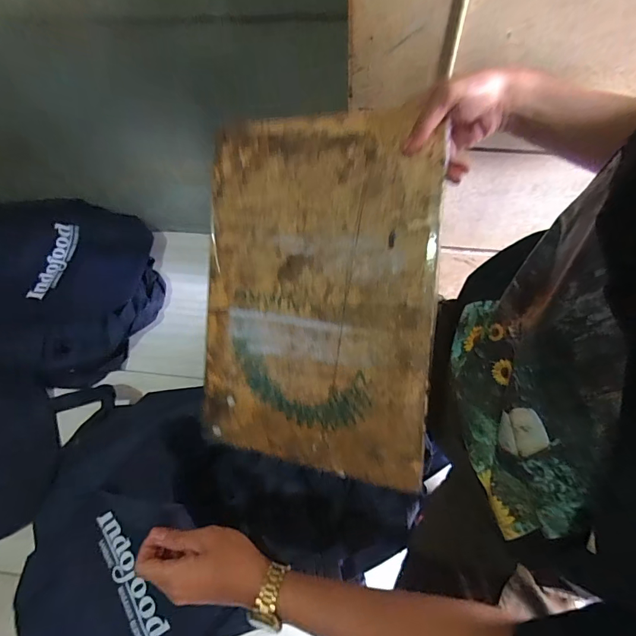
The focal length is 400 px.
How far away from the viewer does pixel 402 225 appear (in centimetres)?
41.3

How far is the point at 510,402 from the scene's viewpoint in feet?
1.092

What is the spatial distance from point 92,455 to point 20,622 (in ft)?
0.902

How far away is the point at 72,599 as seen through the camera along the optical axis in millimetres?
647

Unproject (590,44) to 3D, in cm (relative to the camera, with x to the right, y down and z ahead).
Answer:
(29.4, -29.5, 42.1)

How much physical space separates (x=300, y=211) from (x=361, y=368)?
19.2 cm

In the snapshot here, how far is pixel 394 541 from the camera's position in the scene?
2.037 feet

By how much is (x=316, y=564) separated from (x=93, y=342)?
66.1cm

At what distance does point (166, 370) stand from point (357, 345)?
0.612 metres

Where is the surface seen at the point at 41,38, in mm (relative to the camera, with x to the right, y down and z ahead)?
(-443, -448, 647)

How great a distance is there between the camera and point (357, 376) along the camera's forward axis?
1.451 ft

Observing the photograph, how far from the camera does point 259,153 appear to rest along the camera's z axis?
47.6 centimetres

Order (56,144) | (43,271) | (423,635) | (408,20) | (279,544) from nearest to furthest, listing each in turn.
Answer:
1. (423,635)
2. (408,20)
3. (279,544)
4. (56,144)
5. (43,271)

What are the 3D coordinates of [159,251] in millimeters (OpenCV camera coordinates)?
(-407, -171, 1032)

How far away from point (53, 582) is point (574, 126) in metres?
0.990

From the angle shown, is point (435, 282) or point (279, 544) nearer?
point (435, 282)

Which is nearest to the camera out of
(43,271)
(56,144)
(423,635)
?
(423,635)

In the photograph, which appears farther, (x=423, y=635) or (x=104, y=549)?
(x=104, y=549)

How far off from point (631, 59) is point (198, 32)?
1.895ft

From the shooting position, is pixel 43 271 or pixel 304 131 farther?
pixel 43 271

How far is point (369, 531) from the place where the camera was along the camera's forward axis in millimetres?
614

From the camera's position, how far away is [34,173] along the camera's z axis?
94.4cm

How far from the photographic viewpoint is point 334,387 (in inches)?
17.87
